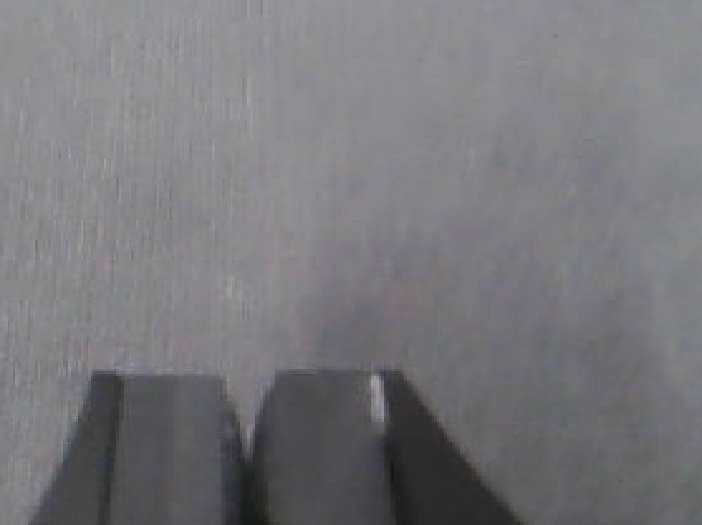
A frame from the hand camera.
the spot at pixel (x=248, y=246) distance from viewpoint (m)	0.33
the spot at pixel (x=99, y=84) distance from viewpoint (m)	0.35
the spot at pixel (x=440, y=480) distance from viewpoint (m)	0.09
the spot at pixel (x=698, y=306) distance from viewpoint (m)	0.33
